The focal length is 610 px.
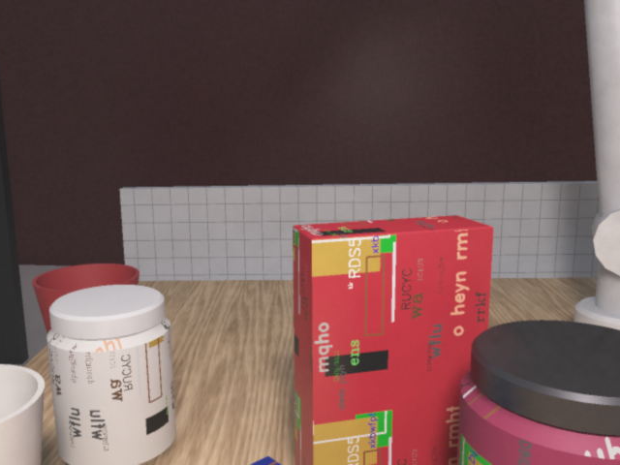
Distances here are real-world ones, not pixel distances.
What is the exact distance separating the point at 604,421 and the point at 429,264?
0.114 metres

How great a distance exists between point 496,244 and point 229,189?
39.3 cm

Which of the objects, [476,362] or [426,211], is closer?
[476,362]

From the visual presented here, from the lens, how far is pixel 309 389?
0.309 metres

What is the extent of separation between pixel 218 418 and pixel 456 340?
20.5 cm

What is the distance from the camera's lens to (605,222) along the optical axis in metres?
0.544

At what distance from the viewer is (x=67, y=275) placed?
1.837ft

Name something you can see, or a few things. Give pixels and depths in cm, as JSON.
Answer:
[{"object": "jar", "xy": [111, 375], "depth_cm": 35.7}]

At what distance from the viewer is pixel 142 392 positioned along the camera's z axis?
1.211 ft

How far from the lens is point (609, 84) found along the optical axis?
0.534 meters

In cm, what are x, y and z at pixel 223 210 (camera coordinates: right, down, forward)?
(-12.6, -3.1, 87.5)

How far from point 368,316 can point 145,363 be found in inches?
5.89

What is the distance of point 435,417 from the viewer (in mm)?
327

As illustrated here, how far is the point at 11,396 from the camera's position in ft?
1.025

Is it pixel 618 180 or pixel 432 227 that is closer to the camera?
pixel 432 227

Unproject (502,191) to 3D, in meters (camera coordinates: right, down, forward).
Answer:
(0.271, -0.058, 0.876)

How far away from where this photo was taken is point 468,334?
32.2 cm
